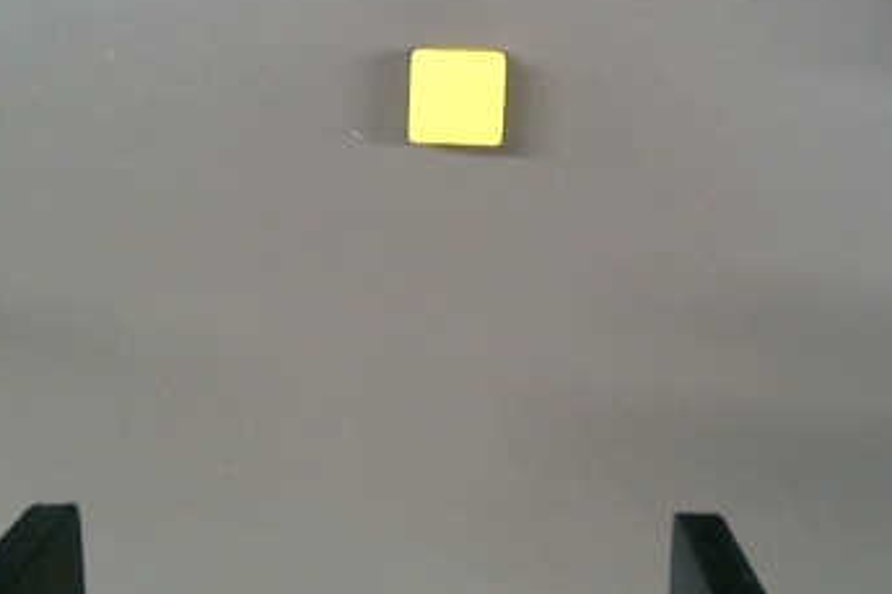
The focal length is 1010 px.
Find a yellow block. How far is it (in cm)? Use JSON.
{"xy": [460, 84], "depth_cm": 52.8}
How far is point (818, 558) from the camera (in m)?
0.61
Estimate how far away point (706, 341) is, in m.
0.59
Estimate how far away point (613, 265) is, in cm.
59.0
